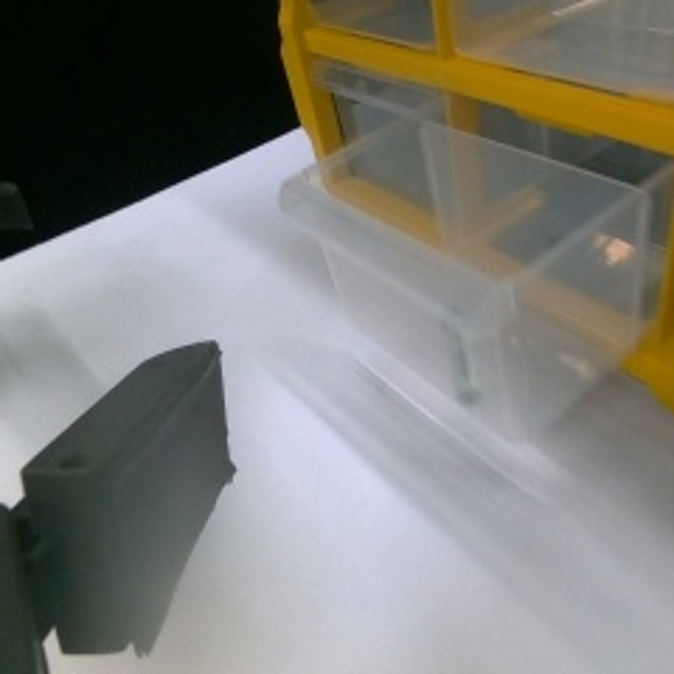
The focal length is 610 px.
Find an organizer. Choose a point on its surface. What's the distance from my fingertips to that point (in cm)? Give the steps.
Where the fingertips would meet: pixel (454, 372), depth ≈ 11.2 cm
Organizer: pixel (495, 299), depth ≈ 17.0 cm
Forward = object depth − fingertip depth = 17.0 − 11.2 = 5.8 cm
Right of the fingertips ≈ 1.6 cm
Down from the fingertips ≈ -1.7 cm
Distance = √(forward² + right² + down²) = √(5.8² + 1.6² + (-1.7)²) = 6.3 cm
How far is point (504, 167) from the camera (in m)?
0.248
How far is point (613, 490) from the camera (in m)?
0.233
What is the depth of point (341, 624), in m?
0.212
